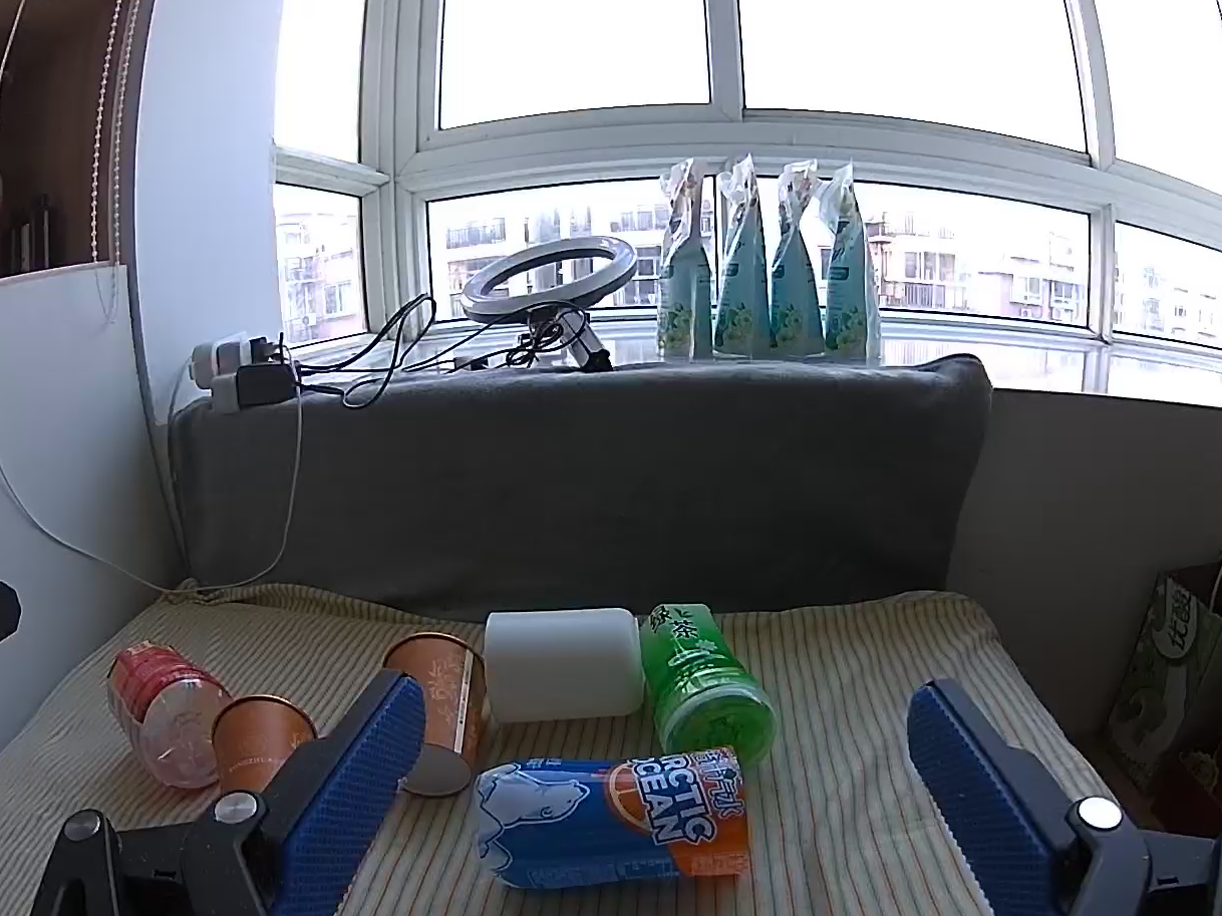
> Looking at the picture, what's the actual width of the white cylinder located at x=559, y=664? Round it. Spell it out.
Nine centimetres.
